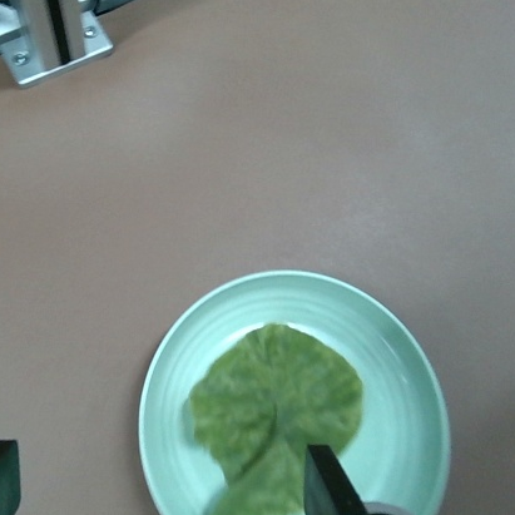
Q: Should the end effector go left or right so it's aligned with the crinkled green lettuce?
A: right
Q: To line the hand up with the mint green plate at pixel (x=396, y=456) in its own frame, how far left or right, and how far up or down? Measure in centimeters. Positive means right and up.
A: [14.5, -6.6]
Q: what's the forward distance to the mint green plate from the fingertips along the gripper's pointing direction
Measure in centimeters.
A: 15.0
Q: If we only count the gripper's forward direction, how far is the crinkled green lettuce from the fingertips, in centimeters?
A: 15.5
